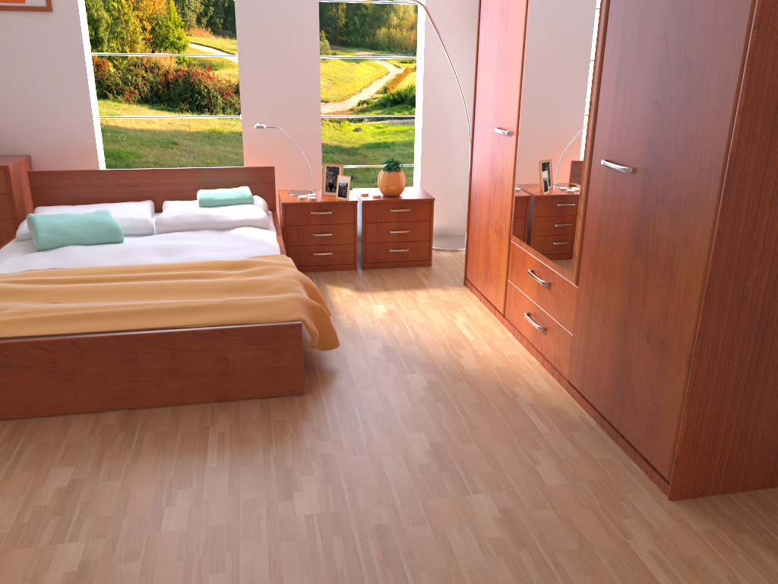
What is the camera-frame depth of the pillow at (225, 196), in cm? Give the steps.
Opposite edges: (197, 198), (252, 194)
True size across the line of sight: about 32.9 cm
Apparent size = sqrt((252 - 197)^2 + (198 - 194)^2) = 55 px
Focal length: about 670 px
Distance from the camera = focal length * true size / apparent size = 670 * 32.9 / 55 = 400.8 cm
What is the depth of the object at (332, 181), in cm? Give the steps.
Opposite edges: (332, 163), (331, 196)
True size across the line of sight: about 19.3 cm
Apparent size = sqrt((332 - 331)^2 + (196 - 163)^2) = 33 px
Distance from the camera = focal length * true size / apparent size = 670 * 19.3 / 33 = 391.8 cm
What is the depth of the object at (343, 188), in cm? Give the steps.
Opposite edges: (344, 175), (342, 198)
True size across the line of sight: about 13.4 cm
Apparent size = sqrt((344 - 342)^2 + (198 - 175)^2) = 23 px
Distance from the camera = focal length * true size / apparent size = 670 * 13.4 / 23 = 390.3 cm
